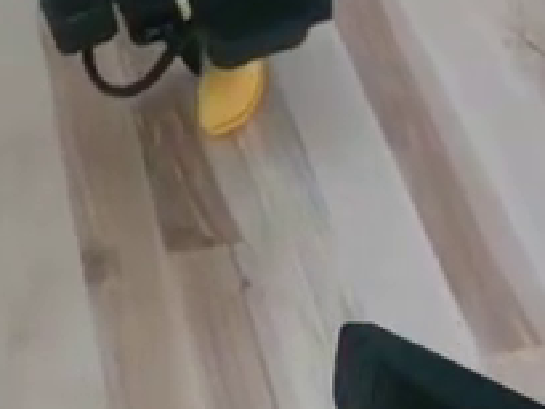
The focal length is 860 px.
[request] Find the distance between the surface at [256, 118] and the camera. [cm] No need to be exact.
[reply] 50 centimeters
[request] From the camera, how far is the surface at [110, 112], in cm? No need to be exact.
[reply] 49 centimeters
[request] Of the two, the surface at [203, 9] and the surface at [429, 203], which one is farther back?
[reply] the surface at [429, 203]
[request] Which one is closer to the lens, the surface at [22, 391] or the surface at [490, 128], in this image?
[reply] the surface at [22, 391]
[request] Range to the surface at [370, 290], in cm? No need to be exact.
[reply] 45 centimeters
